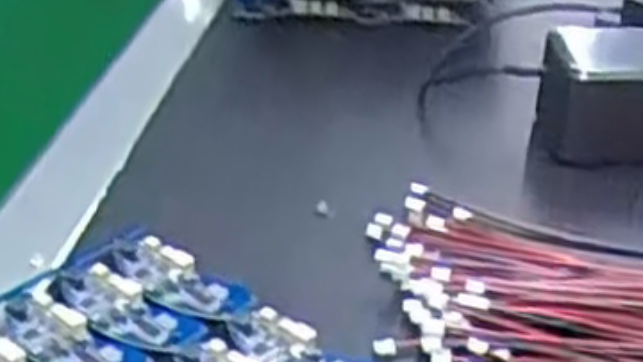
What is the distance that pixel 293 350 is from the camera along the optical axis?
443 mm

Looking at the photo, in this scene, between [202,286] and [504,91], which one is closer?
[202,286]

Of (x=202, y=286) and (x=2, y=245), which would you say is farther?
(x=2, y=245)

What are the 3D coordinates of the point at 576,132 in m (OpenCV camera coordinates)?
(0.123, -0.023, 0.585)

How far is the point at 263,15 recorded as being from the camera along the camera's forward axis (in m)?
0.698

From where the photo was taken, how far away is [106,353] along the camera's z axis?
44.4cm

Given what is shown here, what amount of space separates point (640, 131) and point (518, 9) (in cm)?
12.1

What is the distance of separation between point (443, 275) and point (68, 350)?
0.142m

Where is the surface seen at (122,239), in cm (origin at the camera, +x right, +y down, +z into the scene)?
(-8.0, 2.4, 50.0)

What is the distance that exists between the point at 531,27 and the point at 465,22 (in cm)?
3.9

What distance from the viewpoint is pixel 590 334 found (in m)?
0.462

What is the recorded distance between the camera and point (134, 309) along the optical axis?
0.461 metres

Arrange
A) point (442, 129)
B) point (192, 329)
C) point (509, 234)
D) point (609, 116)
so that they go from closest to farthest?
point (192, 329) < point (509, 234) < point (609, 116) < point (442, 129)

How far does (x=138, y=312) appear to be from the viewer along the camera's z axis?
0.463 metres

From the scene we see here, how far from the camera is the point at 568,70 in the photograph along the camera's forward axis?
0.562 m

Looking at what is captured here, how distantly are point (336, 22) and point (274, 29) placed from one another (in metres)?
0.039

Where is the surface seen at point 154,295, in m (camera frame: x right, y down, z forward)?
(-0.064, 0.044, 0.476)

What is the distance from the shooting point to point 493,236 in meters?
0.511

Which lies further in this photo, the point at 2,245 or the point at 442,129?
the point at 2,245

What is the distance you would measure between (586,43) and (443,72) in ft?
0.281

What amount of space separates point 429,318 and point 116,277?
0.395 feet

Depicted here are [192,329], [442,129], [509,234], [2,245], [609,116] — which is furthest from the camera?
[2,245]

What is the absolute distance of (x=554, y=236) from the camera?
524mm
